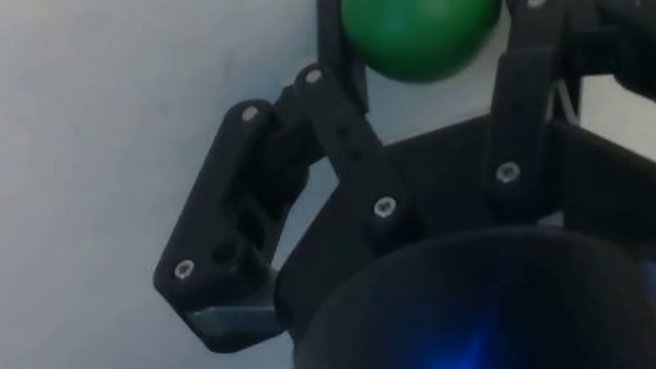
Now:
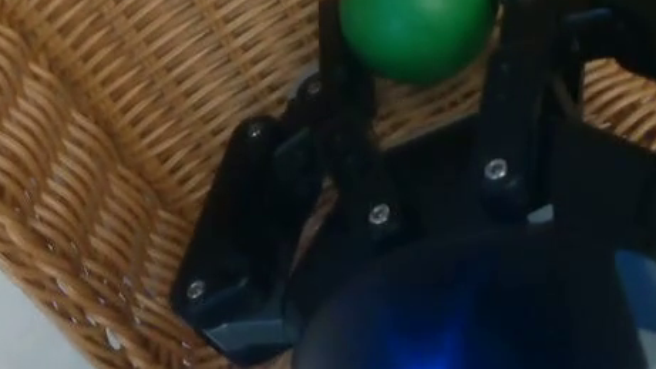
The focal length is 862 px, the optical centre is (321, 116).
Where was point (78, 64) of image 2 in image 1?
out of view
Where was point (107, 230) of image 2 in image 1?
out of view
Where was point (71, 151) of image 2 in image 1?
out of view
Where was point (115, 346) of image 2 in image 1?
out of view
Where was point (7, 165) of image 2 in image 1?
out of view
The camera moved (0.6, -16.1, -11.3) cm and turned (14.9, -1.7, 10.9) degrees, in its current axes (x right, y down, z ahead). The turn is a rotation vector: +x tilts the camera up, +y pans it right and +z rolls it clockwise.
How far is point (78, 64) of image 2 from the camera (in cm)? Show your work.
In image 1: out of view, so can't triangulate
Depth by eye ≈ 28.4 cm
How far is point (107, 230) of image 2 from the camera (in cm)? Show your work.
In image 1: out of view, so can't triangulate
Depth by eye ≈ 27.7 cm
